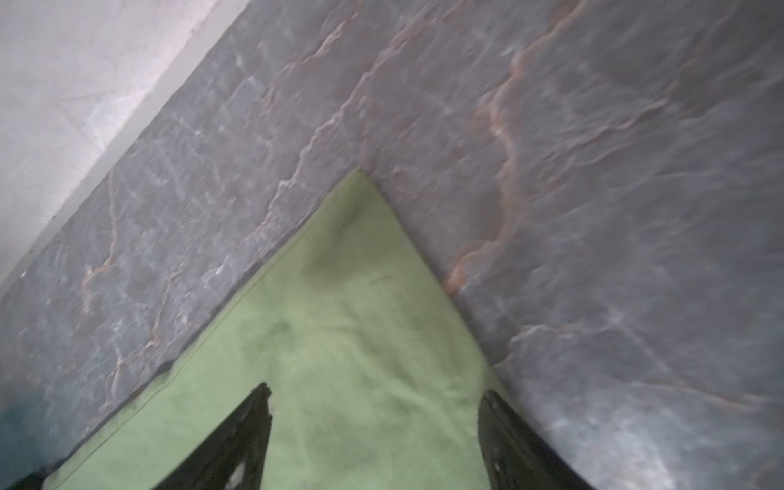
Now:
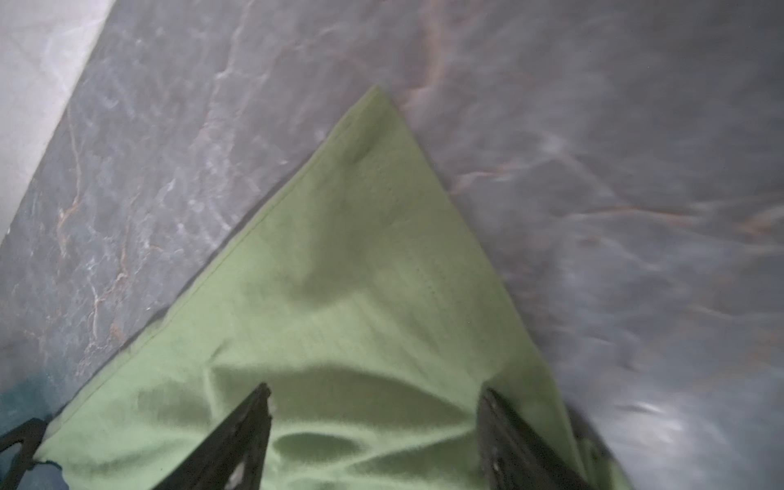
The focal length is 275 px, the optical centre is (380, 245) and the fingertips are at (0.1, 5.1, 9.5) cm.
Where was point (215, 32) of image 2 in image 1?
[282, 143]
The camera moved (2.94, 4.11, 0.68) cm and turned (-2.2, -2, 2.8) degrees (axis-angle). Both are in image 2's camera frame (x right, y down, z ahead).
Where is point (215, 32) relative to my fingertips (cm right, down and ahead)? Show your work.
In image 1: (282, 143)
Lens distortion: small
Corrected for the turn = (282, 143) rotated by (2.2, 2, -2.8) degrees = (286, 137)
Parallax in y = 137 - 32 = 105 px
Pixels from centre = 137 - 245 = -108 px
Depth = (focal length · move down - pixels from centre · move ahead) / parallax = (275 · 4.11 - (-108) · 0.68) / 105 = (1130.25 - (-73.44)) / 105 = 1203.69 / 105 = 11.5 cm
Right of the camera ≈ -6.9 cm
Down from the camera ≈ -8.4 cm
Offset = (right, down, depth) - fingertips = (-6.9, -8.4, 11.5) - (0.1, 5.1, 9.5) = (-7.0, -13.5, 2.0) cm
Would closing now pinch that exact spot? no
